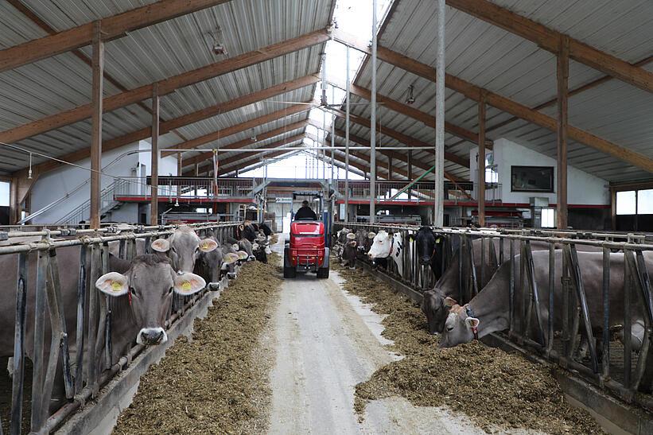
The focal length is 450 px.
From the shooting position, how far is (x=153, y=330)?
3.44m

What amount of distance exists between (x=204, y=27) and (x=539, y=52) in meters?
11.7

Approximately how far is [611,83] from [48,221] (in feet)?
88.2

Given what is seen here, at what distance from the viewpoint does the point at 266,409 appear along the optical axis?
3.88m

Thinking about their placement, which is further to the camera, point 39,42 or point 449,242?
point 39,42

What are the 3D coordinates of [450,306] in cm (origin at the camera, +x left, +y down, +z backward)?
(-155, 111, -567)

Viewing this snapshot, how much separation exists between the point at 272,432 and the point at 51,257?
6.61 ft

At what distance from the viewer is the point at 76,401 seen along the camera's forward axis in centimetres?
306

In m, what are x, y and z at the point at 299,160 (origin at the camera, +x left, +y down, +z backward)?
(2.79, -5.90, -46.78)

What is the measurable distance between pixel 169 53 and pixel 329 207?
8.63 m

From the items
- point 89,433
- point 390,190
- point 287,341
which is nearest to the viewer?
point 89,433

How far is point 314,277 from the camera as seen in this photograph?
12914mm

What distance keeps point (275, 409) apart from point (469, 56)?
17.5 meters

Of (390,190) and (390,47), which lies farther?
(390,190)

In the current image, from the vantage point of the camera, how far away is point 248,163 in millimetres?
45719

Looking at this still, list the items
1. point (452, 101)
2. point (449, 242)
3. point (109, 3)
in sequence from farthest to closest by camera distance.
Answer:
point (452, 101) → point (109, 3) → point (449, 242)

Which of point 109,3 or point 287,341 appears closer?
point 287,341

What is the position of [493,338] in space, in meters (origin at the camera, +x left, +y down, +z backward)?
(-2.01, 1.46, -5.47)

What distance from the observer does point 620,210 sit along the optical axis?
25.6m

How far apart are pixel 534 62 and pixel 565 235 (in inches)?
404

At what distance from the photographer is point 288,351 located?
18.5 feet

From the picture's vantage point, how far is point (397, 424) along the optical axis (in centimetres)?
361

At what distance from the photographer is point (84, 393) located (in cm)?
315
